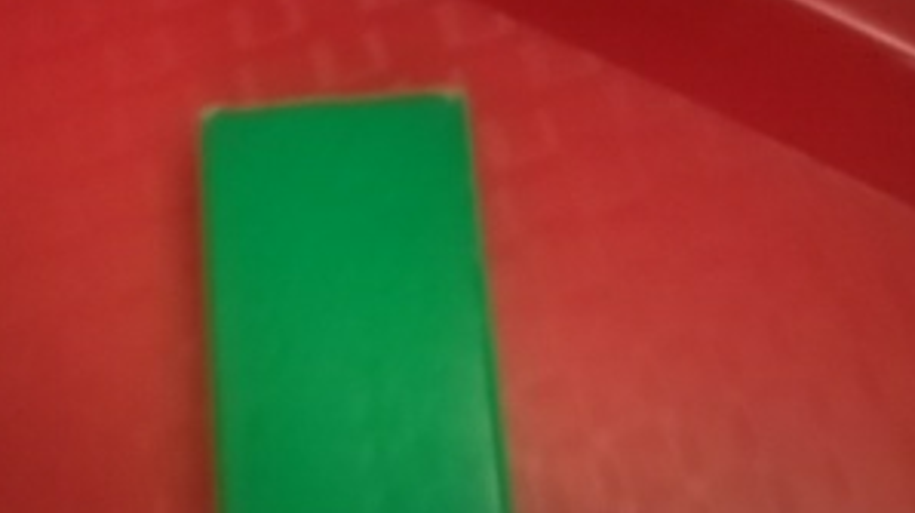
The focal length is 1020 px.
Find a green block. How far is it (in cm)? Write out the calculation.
Location: (360, 471)
Edge pixels: (216, 413), (495, 390)
Span in pixels = sqrt((495 - 216)^2 + (413 - 390)^2) = 280 px
Actual span: about 2.8 cm
Distance = focal length * actual span / span in pixels = 1020 * 2.8 / 280 = 10.2 cm
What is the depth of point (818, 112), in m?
0.113
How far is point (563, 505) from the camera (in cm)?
10.9
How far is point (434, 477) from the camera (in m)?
0.099
